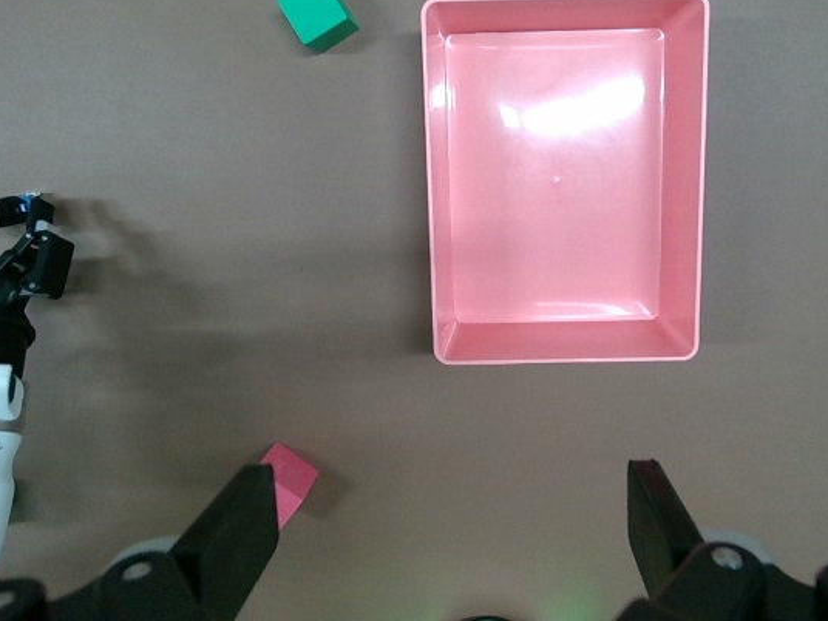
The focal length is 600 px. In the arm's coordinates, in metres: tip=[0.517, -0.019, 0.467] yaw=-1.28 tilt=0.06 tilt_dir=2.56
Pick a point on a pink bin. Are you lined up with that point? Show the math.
Pink bin: pixel (566, 0)
Spot straight below the gripper: (496, 241)
Gap right in the image ≈ 0.063 m
Gap up in the image ≈ 0.217 m
Image right, in the arm's axes = (cos(yaw), sin(yaw)) = (cos(-1.28), sin(-1.28)) = (0.287, -0.958)
Image up, in the arm's axes = (-sin(yaw), cos(yaw)) = (0.958, 0.287)
Move = gap right × image right + gap up × image up = 0.063 × (0.287, -0.958) + 0.217 × (0.958, 0.287) = (0.226, 0.002) m
Target = tip + move = (0.517, -0.019) + (0.226, 0.002) = (0.743, -0.017) m
Length of the move = √(0.226² + 0.002²) = 0.226 m
Lined up (within 0.02 m)? 0.226 ≥ 0.02, so no
